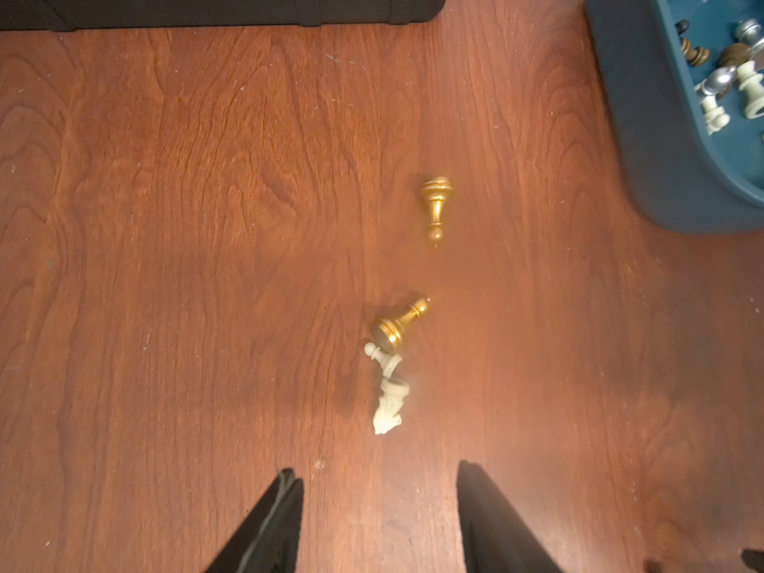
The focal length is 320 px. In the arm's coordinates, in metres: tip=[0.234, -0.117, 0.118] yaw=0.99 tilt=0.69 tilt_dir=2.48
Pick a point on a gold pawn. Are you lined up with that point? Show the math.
Gold pawn: pixel (388, 329)
Where the gripper would land if lowered vertically: (374, 416)
Offset right in the image ≈ 0.007 m
Offset up in the image ≈ 0.049 m
Image right, in the arm's axes = (cos(yaw), sin(yaw)) = (cos(0.99), sin(0.99)) = (0.549, 0.836)
Image up, in the arm's axes = (-sin(yaw), cos(yaw)) = (-0.836, 0.549)
Move = offset right × image right + offset up × image up = 0.007 × (0.549, 0.836) + 0.049 × (-0.836, 0.549) = (-0.037, 0.033) m
New position = tip + move = (0.234, -0.117) + (-0.037, 0.033) = (0.197, -0.084) m
Distance to move = √((-0.037)² + 0.033²) = 0.050 m
Lined up (within 0.02 m)? 0.050 ≥ 0.02, so no
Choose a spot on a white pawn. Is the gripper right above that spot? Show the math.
White pawn: pixel (388, 361)
Where the gripper would land if lowered vertically: (374, 416)
Offset right in the image ≈ 0.008 m
Offset up in the image ≈ 0.032 m
Image right, in the arm's axes = (cos(yaw), sin(yaw)) = (cos(0.99), sin(0.99)) = (0.549, 0.836)
Image up, in the arm's axes = (-sin(yaw), cos(yaw)) = (-0.836, 0.549)
Move = offset right × image right + offset up × image up = 0.008 × (0.549, 0.836) + 0.032 × (-0.836, 0.549) = (-0.022, 0.024) m
New position = tip + move = (0.234, -0.117) + (-0.022, 0.024) = (0.212, -0.093) m
Distance to move = √((-0.022)² + 0.024²) = 0.033 m
Lined up (within 0.02 m)? 0.033 ≥ 0.02, so no
